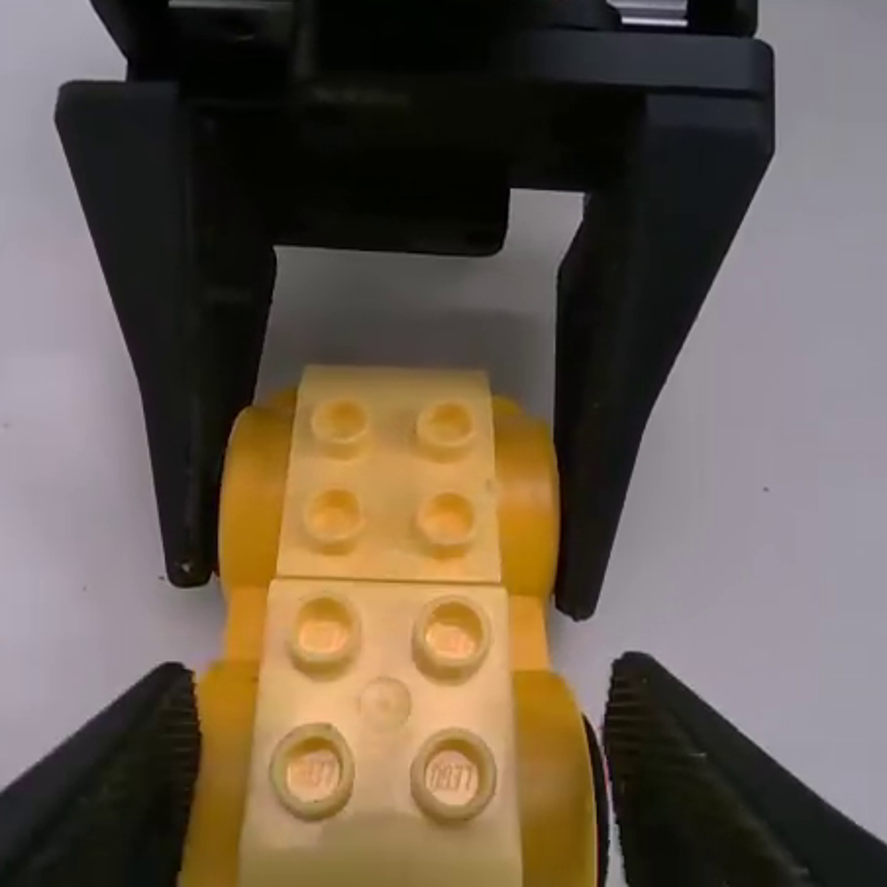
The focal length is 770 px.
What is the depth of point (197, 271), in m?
0.115
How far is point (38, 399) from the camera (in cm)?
16.9
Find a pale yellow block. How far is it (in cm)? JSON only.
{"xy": [381, 770], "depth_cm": 9.0}
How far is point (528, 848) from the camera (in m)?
0.094
